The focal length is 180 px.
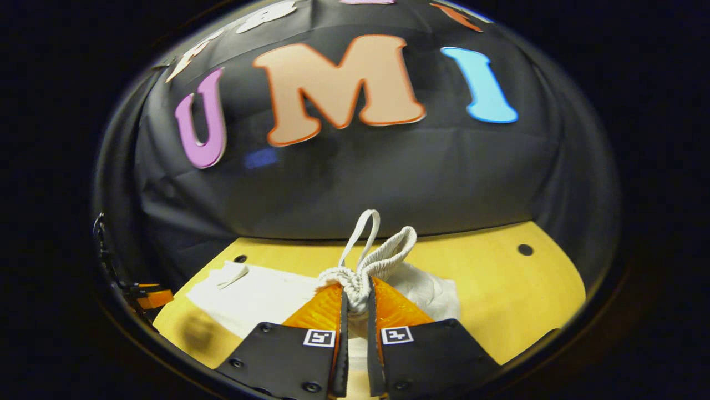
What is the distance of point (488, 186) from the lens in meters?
0.362

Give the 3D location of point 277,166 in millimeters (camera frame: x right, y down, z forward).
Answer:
(-186, -102, 390)

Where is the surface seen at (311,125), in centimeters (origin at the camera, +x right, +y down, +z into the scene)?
(-9.6, -19.4, 34.3)

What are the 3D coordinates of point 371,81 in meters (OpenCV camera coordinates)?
(0.035, -0.302, 0.299)

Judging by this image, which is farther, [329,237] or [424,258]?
[329,237]

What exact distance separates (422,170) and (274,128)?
35.2 centimetres

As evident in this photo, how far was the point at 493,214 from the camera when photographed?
0.396 metres

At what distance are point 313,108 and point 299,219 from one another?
12.42 inches

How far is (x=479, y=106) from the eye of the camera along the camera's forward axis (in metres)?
0.295

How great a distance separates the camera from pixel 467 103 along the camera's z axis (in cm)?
29.8

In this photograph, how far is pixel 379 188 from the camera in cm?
40.0

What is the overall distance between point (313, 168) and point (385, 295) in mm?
348

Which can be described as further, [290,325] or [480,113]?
[480,113]

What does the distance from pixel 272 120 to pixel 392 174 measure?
1.016 feet

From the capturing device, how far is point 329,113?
1.089 feet

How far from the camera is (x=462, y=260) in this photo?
350 millimetres

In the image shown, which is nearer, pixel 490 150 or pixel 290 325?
pixel 290 325

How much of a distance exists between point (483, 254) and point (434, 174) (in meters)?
0.261

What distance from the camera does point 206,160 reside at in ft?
1.161

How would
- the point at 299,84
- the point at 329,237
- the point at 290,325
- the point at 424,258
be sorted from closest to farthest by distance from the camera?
the point at 290,325 → the point at 299,84 → the point at 424,258 → the point at 329,237

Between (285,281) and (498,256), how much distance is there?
523 mm

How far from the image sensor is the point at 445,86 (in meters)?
0.290

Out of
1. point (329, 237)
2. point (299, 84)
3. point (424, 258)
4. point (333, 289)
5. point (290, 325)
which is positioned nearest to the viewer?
point (290, 325)
